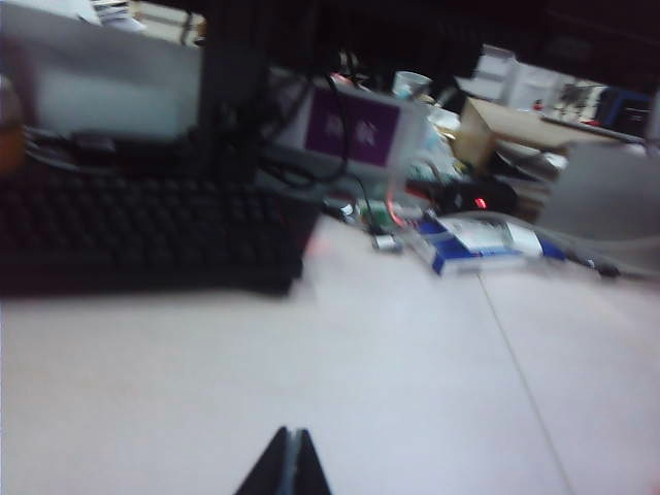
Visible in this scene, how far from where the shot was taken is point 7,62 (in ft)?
1.86

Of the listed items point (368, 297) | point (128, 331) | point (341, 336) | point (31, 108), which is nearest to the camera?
point (128, 331)

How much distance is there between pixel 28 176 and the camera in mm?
463

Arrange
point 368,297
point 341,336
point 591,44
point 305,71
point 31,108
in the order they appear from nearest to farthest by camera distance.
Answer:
point 341,336
point 368,297
point 305,71
point 31,108
point 591,44

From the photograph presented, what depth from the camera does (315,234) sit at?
1.922 ft

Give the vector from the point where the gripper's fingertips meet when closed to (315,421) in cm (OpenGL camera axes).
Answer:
(-0.9, -9.1, -25.6)

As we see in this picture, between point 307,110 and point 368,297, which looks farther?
point 307,110

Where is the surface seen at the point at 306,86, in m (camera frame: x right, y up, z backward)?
(-0.038, 0.192, -0.553)

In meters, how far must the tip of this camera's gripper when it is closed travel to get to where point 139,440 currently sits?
0.26

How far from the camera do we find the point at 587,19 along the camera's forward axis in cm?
68.9

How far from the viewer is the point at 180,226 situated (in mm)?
449

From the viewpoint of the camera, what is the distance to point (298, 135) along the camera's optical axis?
595 millimetres

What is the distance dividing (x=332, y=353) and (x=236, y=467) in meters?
0.13

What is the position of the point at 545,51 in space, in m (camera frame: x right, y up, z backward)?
(0.311, 0.299, -0.711)

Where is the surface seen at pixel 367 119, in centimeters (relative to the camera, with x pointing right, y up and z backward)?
(3.6, 16.2, -58.6)

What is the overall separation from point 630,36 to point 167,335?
76.9cm

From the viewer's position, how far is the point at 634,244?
681 mm

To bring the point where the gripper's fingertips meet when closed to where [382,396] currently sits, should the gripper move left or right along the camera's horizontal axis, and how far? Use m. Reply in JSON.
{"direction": "right", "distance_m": 0.045}

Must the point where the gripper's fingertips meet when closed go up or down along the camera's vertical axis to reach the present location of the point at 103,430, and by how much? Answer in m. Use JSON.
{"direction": "down", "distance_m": 0.082}

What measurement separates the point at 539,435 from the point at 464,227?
313mm

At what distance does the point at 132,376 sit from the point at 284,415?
116mm

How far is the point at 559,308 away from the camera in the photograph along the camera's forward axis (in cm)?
56.5

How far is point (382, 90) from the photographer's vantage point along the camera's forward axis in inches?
27.39

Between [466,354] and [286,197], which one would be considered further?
[286,197]

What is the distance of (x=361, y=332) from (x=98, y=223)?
0.26 m

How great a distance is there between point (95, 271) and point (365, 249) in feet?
1.00

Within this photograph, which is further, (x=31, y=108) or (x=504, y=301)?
(x=31, y=108)
